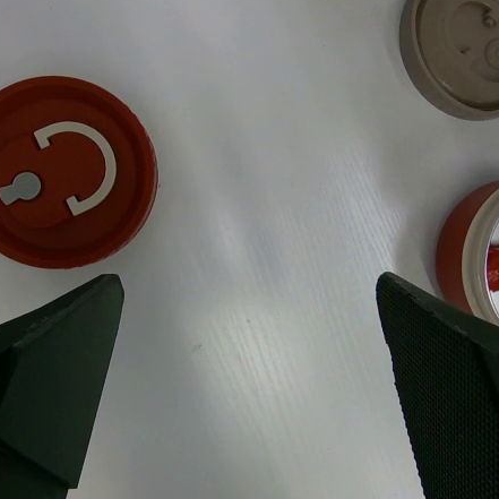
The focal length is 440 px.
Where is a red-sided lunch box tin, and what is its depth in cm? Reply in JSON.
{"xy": [463, 240], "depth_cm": 27.0}
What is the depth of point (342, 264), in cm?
29.7
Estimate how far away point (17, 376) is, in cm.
8.5
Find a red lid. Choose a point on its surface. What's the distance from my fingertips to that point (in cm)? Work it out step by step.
Where the fingertips would meet: at (245, 285), depth ≈ 14.9 cm
Red lid: at (56, 233), depth ≈ 26.3 cm
Ahead = object depth - fingertip depth = 26.3 - 14.9 = 11.4 cm
Right of the fingertips ≈ -11.2 cm
Down from the fingertips ≈ -1.6 cm
Distance = √(ahead² + right² + down²) = √(11.4² + (-11.2)² + (-1.6)²) = 16.1 cm
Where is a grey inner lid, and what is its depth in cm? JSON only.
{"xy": [485, 35], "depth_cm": 30.6}
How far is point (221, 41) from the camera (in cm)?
28.7
